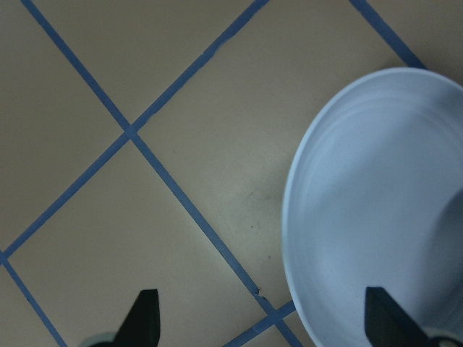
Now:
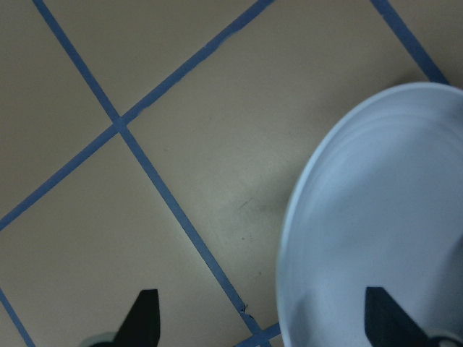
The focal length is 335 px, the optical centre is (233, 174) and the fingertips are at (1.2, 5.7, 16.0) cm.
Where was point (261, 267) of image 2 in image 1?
[270, 251]
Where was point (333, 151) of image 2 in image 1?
[322, 135]
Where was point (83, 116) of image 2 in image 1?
[96, 126]
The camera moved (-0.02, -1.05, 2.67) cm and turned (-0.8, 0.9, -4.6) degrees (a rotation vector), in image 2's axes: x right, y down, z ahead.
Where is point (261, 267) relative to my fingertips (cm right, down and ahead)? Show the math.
In image 1: (270, 251)
Lens distortion: small
Without the rotation = (270, 251) rotated by (0.8, -0.9, 4.6) degrees = (259, 248)
Disparity in y = 248 - 267 = -19 px
Pixels from centre = 248 - 174 = 74 px
Depth = (focal length · move down - pixels from centre · move ahead) / disparity = (335 · (-1.05) - 74 · 2.67) / (-19) = (-351.75 - 197.58) / (-19) = -549.33 / (-19) = 28.9 cm
Right of the camera = (x - centre x) · depth / focal length = (261 - 233) · 28.9 / 335 = 2.4 cm
Down from the camera = (y - centre y) · depth / focal length = (267 - 174) · 28.9 / 335 = 8.0 cm
Offset = (right, down, depth) - fingertips = (2.4, 8.0, 28.9) - (1.2, 5.7, 16.0) = (1.2, 2.3, 12.9) cm
Would closing now pinch that exact spot? no
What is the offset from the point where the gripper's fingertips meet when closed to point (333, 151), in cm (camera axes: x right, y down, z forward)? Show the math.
In image 1: (322, 135)
Lens distortion: small
Without the rotation = (322, 135) rotated by (0.8, -0.9, 4.6) degrees = (320, 137)
Disparity in y = 137 - 151 = -14 px
Pixels from centre = 137 - 174 = -37 px
Depth = (focal length · move down - pixels from centre · move ahead) / disparity = (335 · (-1.05) - (-37) · 2.67) / (-14) = (-351.75 - (-98.79)) / (-14) = -252.96 / (-14) = 18.1 cm
Right of the camera = (x - centre x) · depth / focal length = (333 - 233) · 18.1 / 335 = 5.4 cm
Down from the camera = (y - centre y) · depth / focal length = (151 - 174) · 18.1 / 335 = -1.2 cm
Offset = (right, down, depth) - fingertips = (5.4, -1.2, 18.1) - (1.2, 5.7, 16.0) = (4.2, -6.9, 2.1) cm
Would closing now pinch that exact spot? no
